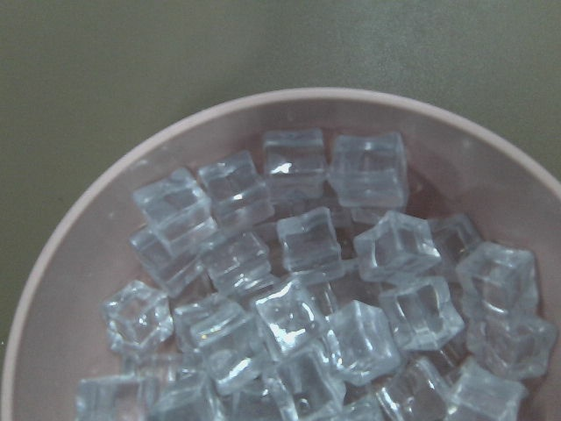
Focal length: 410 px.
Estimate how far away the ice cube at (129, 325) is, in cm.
16.5
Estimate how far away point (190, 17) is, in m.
0.231
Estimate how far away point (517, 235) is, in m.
0.145
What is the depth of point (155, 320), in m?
0.168
